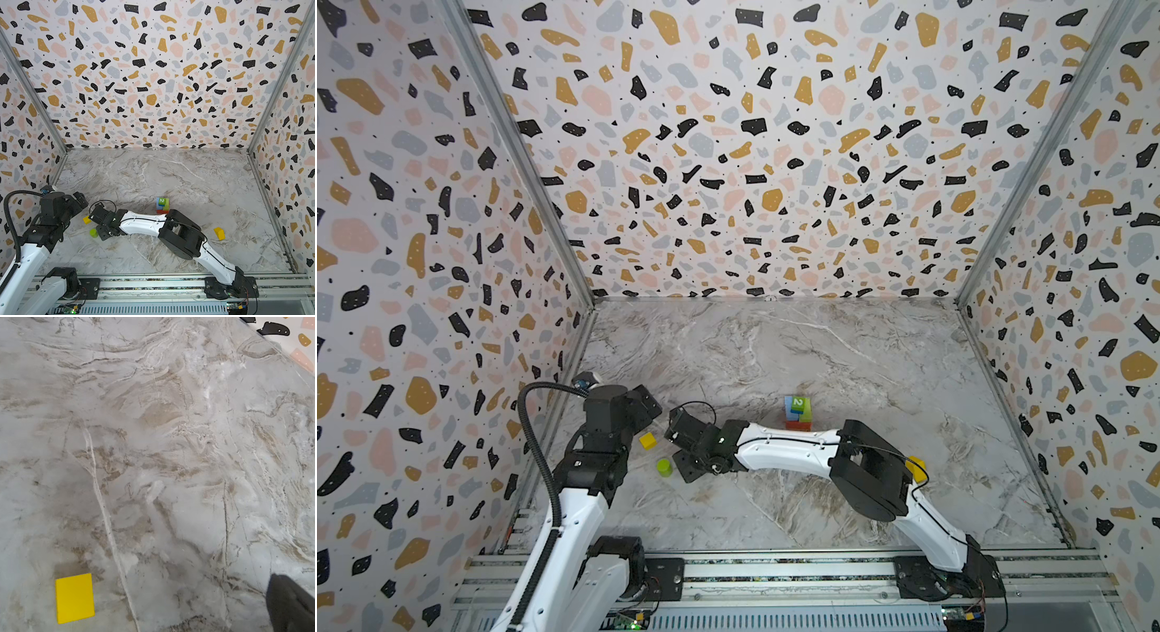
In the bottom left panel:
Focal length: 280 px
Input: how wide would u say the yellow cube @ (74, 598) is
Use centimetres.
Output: Approx. 3.0 cm.
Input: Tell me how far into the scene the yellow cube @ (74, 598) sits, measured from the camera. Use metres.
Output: Approx. 0.226 m.
